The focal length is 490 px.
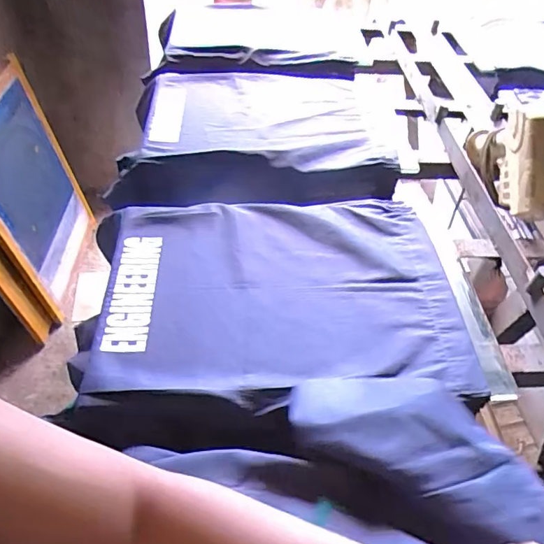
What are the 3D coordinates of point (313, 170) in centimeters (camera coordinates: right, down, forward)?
(9.1, -22.0, 105.8)

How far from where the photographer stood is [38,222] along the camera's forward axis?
5.553ft

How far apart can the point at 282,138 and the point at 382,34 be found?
0.91 m

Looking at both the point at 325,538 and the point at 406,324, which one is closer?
the point at 325,538

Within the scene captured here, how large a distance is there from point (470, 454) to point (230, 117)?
3.092ft

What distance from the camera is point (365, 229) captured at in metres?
0.92

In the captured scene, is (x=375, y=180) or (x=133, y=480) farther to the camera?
(x=375, y=180)

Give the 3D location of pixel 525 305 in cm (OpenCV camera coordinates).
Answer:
(43.5, 5.7, 83.3)

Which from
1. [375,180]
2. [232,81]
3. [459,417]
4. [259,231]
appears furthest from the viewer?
[232,81]

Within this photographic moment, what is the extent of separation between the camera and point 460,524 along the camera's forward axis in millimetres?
479

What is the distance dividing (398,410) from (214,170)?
0.69 m

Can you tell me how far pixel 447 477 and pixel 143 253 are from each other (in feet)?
1.91

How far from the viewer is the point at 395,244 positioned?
89.6 centimetres

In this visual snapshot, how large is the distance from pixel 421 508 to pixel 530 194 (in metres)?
0.68

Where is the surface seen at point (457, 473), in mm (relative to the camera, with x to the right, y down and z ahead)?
(189, 205, 503)

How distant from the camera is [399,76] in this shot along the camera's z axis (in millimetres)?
1480

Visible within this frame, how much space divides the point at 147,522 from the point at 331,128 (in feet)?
3.27

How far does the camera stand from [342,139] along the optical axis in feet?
3.77

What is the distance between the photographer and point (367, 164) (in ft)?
3.49

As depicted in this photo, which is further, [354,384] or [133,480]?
[354,384]

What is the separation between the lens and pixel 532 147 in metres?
0.95

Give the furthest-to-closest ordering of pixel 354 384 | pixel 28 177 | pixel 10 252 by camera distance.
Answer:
pixel 28 177 > pixel 10 252 > pixel 354 384

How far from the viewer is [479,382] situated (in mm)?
702
